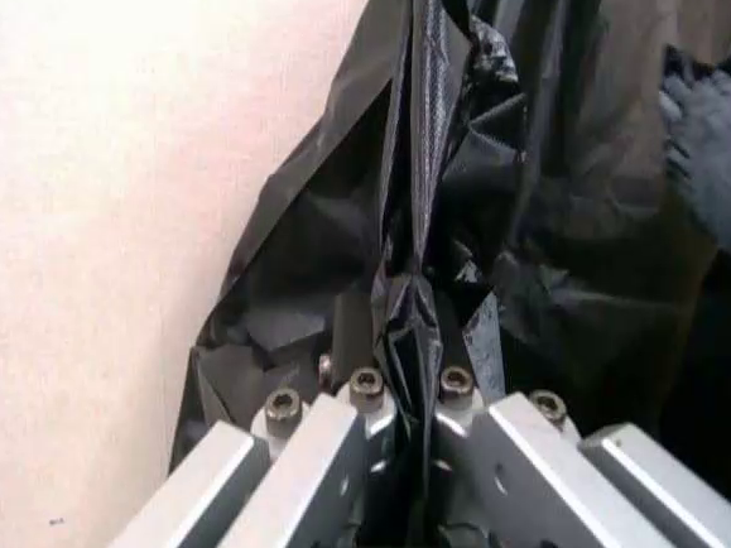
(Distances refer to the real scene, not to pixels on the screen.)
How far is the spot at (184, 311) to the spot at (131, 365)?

Approximately 0.036 metres.

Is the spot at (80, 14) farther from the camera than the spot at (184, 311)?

No.

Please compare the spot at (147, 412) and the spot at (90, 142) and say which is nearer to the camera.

The spot at (90, 142).

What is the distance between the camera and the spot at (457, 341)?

Approximately 0.106 metres.

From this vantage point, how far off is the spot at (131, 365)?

Approximately 0.213 metres.

